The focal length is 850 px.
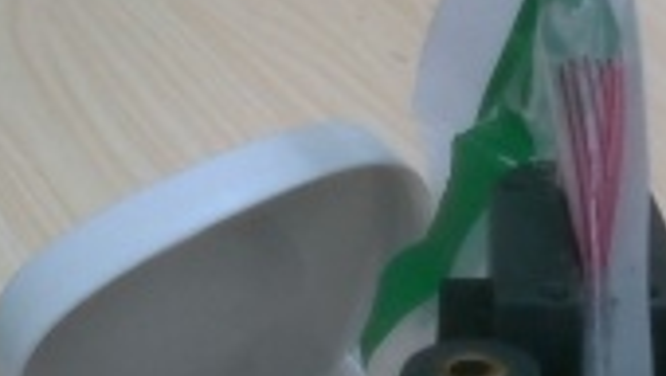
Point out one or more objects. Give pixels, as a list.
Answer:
- green-striped sachet (562,64)

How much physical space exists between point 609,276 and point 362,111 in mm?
308

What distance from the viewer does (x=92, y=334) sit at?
12.6cm

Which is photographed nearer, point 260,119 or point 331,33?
point 260,119

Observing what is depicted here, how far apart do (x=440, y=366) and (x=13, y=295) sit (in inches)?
2.77

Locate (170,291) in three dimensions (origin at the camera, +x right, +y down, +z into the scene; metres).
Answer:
(-0.023, 0.015, 0.130)

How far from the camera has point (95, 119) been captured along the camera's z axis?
379 mm

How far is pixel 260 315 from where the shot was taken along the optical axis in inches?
5.91

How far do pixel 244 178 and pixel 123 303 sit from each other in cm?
2.4

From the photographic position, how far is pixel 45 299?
118 millimetres

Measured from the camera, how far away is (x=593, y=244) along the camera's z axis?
0.280 ft

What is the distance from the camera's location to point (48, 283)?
119mm

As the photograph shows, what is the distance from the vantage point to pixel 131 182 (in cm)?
35.8

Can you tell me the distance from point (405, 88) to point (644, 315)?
1.064 feet

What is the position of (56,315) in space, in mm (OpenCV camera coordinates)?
(-35, 16, 118)

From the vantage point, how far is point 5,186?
0.36 m

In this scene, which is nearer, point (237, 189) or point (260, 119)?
point (237, 189)
